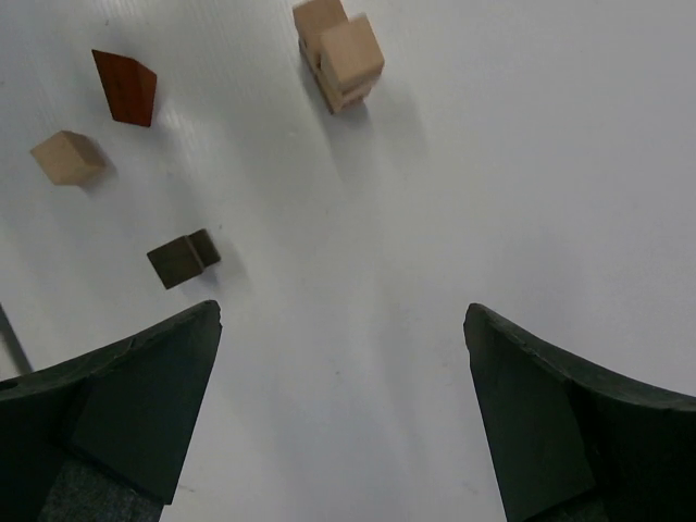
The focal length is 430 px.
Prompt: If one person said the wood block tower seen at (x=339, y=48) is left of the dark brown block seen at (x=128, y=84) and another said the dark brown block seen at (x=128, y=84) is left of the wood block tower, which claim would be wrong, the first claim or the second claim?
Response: The first claim.

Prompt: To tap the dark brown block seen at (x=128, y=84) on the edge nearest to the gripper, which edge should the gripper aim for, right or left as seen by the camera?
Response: Right.

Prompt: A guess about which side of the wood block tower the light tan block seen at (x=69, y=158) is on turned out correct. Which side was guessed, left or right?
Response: Left.

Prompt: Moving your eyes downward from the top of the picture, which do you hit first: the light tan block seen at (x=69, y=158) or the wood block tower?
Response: The wood block tower.

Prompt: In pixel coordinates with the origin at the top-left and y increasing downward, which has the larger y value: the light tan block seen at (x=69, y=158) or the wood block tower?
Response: The light tan block.

